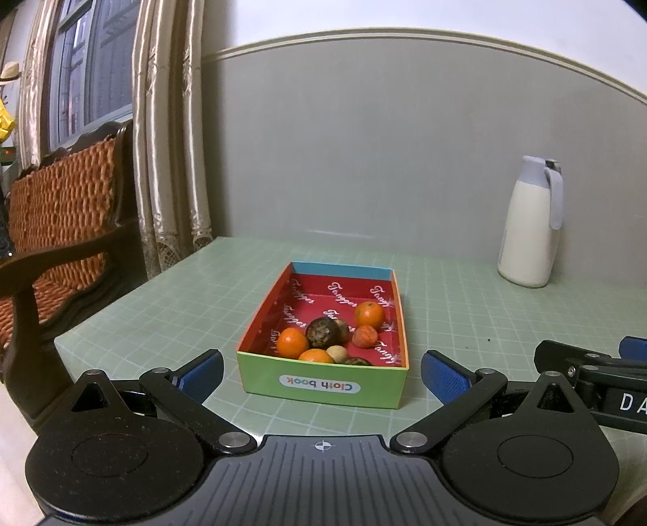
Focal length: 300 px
So how far away from us is the shallow rectangular cardboard box at x=323, y=384 in this picture? 28.0 centimeters
Estimate the real-world distance between the shallow rectangular cardboard box at x=323, y=384 and the dark wrinkled fruit at x=321, y=331. 8.8 centimeters
Judging from the image, how far is the point at x=202, y=295 from the point at x=476, y=285? 52.2 centimeters
Which of the two, the point at x=544, y=353 or the dark wrinkled fruit at x=321, y=331, is further from the camera? the dark wrinkled fruit at x=321, y=331
